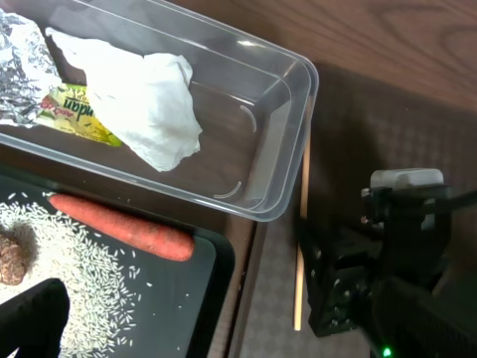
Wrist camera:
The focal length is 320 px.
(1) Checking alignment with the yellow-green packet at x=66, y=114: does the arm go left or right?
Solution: left
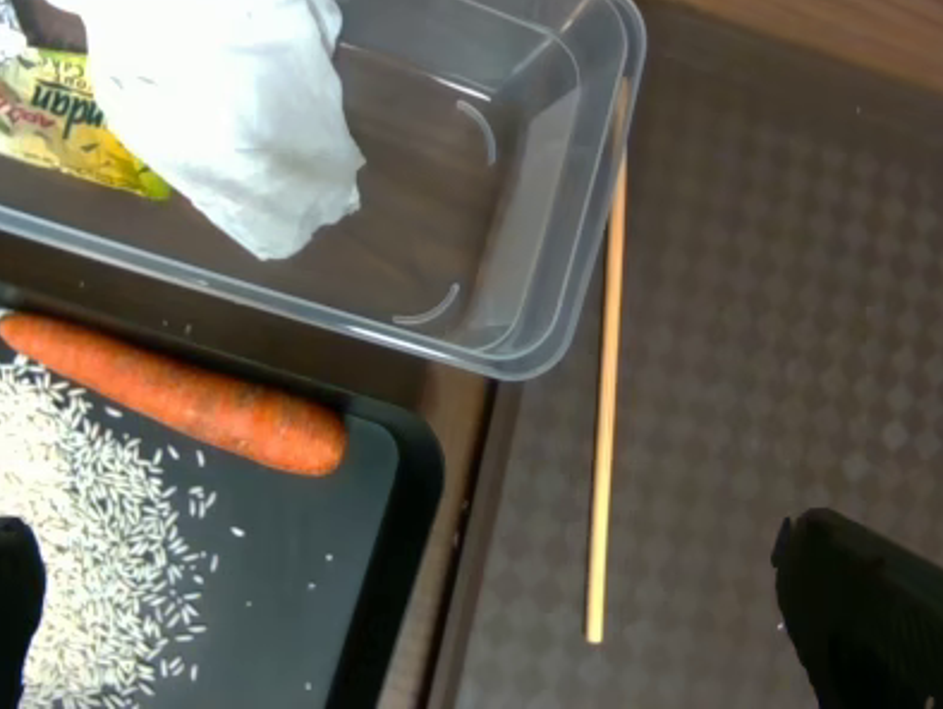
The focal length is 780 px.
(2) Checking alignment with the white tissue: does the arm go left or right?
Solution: left
